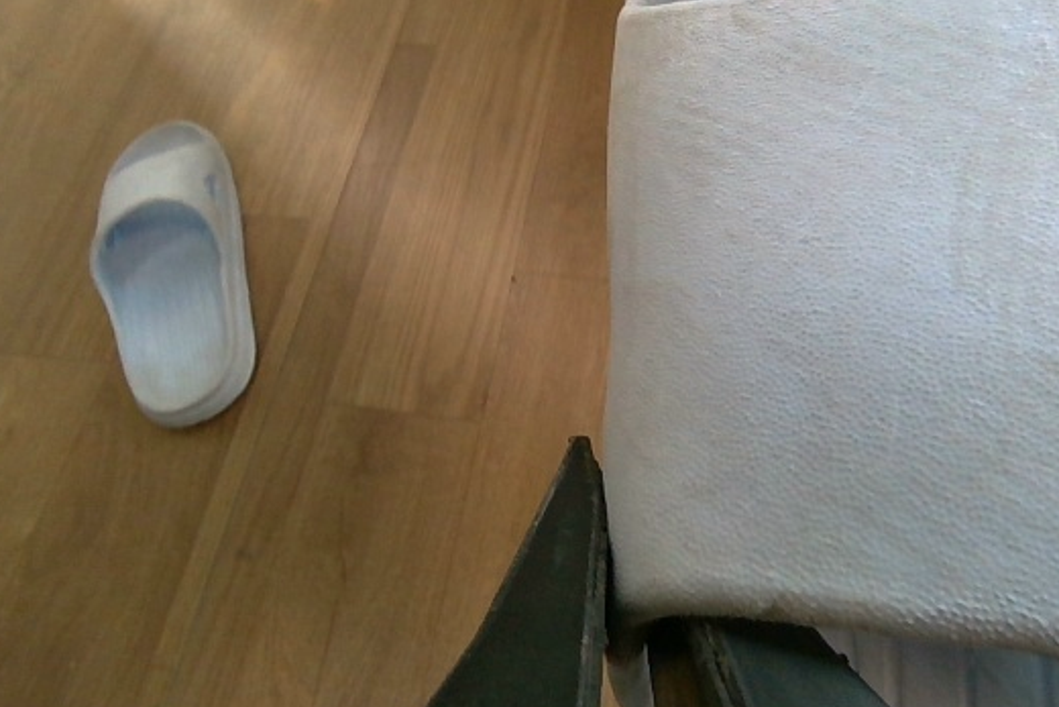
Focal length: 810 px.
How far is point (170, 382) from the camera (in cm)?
52.4
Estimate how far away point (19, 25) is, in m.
0.719
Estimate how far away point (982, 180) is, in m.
0.070
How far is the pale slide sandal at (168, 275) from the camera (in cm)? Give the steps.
Actual span: about 10.0 cm
Edges: (97, 283), (245, 267)
Apparent span = sqrt((245 - 97)^2 + (283 - 267)^2) = 149 px
Depth = focal length * actual span / apparent span = 810 * 10.0 / 149 = 54.4 cm
